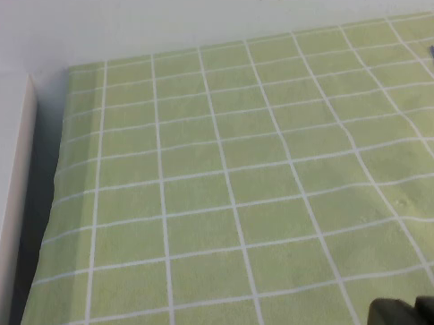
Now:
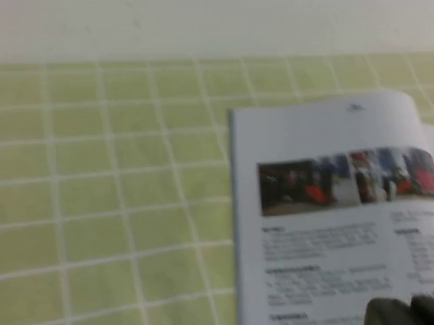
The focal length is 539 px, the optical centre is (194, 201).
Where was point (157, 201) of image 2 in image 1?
[371, 113]
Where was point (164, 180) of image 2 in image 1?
[375, 99]
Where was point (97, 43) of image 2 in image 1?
[292, 12]
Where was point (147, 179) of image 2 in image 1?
[357, 100]
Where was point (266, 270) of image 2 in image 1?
out of view
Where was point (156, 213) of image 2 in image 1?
[372, 121]
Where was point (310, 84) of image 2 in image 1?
out of view
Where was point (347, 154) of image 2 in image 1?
out of view
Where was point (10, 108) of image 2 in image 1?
[223, 69]
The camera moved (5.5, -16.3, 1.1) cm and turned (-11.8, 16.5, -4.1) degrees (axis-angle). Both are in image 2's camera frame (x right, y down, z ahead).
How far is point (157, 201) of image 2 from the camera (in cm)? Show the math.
In image 1: (371, 113)
Lens distortion: small
Corrected for the turn = (371, 113) rotated by (11.8, -16.5, 4.1) degrees = (224, 8)
Shift in y = 8 - 201 = -193 px
Pixels from centre = 8 - 201 = -193 px
Depth = (focal length * move down - pixels from centre * move ahead) / shift = (539 * (-16.3) - (-193) * 1.1) / (-193) = (-8785.7 - (-212.3)) / (-193) = -8573.4 / (-193) = 44.4 cm
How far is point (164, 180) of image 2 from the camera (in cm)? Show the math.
In image 1: (375, 99)
Lens distortion: small
Corrected for the turn = (375, 99) rotated by (11.8, -16.5, 4.1) degrees = (229, -6)
Shift in y = -6 - 180 = -186 px
Pixels from centre = -6 - 201 = -207 px
Depth = (focal length * move down - pixels from centre * move ahead) / shift = (539 * (-16.3) - (-207) * 1.1) / (-186) = (-8785.7 - (-227.7)) / (-186) = -8558 / (-186) = 46.0 cm
